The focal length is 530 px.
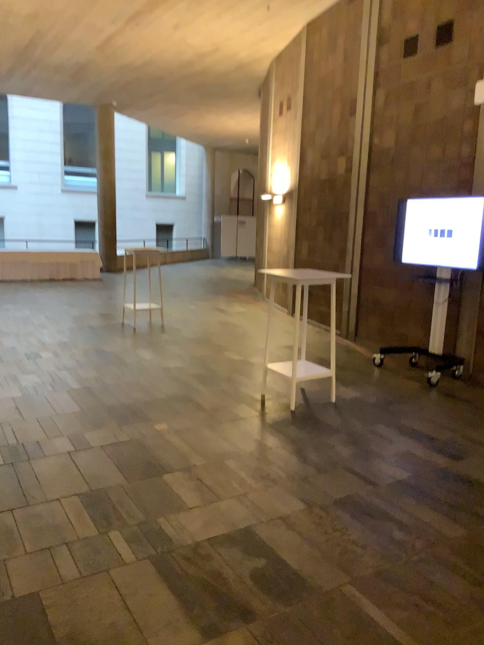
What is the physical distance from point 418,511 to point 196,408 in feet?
6.79

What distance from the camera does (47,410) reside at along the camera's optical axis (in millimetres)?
4285

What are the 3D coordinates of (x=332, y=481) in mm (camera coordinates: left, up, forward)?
(-569, -1029, 3297)

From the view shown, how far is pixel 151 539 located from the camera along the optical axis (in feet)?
8.67

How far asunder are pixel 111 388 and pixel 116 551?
2.47 metres

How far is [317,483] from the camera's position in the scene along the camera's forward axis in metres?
3.26

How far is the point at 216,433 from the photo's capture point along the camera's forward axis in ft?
13.1

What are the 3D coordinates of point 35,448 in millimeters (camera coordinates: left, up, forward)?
(1394, -902, 3604)

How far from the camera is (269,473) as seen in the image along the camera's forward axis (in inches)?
133

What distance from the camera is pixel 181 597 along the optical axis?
2.25 meters

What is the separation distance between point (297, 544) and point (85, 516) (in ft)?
3.67

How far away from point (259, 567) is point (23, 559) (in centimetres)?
110

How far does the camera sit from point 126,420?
416cm

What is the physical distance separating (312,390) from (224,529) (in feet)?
7.33

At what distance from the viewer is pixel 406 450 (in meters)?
3.75

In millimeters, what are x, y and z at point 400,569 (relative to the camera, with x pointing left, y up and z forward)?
(-743, -1182, 2473)

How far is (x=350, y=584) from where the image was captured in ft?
7.77
